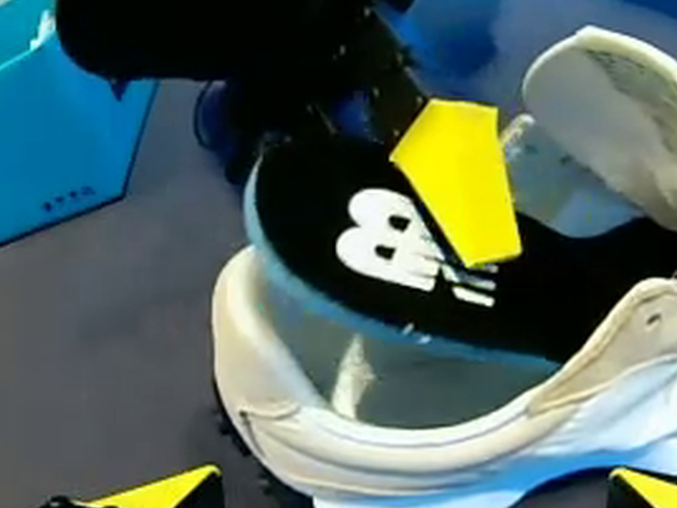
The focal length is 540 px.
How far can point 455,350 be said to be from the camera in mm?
118

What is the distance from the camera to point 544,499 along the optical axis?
0.187 m

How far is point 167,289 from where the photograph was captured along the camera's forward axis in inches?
12.46

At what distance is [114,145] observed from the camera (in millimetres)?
399

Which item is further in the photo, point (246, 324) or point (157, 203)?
point (157, 203)

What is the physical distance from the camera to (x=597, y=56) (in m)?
0.117

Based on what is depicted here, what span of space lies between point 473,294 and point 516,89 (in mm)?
311

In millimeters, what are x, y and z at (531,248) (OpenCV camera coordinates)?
(54, -2, 143)

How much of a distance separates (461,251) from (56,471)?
9.85 inches

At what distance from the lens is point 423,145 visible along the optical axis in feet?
0.413

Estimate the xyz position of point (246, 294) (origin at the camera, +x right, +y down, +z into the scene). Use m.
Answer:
(-0.024, 0.010, 0.136)

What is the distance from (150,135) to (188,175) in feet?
0.312

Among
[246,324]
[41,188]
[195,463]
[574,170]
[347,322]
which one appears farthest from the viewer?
[41,188]

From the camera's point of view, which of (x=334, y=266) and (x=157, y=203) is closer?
(x=334, y=266)

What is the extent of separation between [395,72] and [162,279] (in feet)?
0.773

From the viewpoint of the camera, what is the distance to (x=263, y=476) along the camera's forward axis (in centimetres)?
22.3

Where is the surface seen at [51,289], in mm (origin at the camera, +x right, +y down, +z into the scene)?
(-208, 23, 345)

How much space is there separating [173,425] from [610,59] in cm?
24.4

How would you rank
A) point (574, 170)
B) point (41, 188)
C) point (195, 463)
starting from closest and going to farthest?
point (574, 170) < point (195, 463) < point (41, 188)

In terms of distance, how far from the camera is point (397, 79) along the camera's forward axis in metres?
0.133

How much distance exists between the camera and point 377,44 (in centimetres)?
14.0

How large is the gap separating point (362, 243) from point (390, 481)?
0.072 metres
